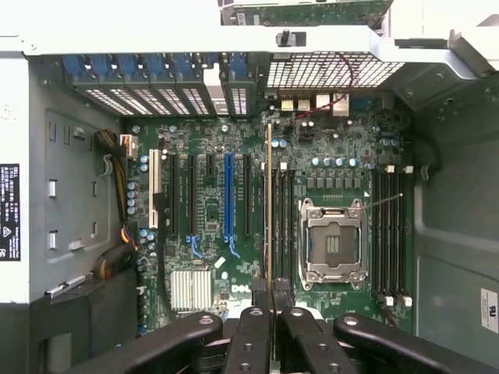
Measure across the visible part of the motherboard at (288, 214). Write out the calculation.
True size ~ 31.9 cm
Edge pixels: (129, 216), (412, 214)
Apparent size = sqrt((412 - 129)**2 + (216 - 214)**2) = 283 px
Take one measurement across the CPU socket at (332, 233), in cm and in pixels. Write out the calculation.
True size ~ 8.3 cm
Edge pixels: (332, 207), (332, 282)
Apparent size = 282 - 207 = 75 px
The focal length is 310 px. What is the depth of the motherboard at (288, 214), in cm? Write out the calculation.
Distance from the camera = focal length * true size / apparent size = 310 * 31.9 / 283 = 34.9 cm
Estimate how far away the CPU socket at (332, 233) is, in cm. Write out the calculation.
Distance from the camera = focal length * true size / apparent size = 310 * 8.3 / 75 = 34.3 cm
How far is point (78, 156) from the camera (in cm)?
26.2
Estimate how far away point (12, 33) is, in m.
0.199
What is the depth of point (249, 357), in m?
0.079
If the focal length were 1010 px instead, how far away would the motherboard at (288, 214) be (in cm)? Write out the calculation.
Distance from the camera = focal length * true size / apparent size = 1010 * 31.9 / 283 = 113.8 cm
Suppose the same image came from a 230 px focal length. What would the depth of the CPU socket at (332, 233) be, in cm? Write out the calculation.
Distance from the camera = focal length * true size / apparent size = 230 * 8.3 / 75 = 25.5 cm
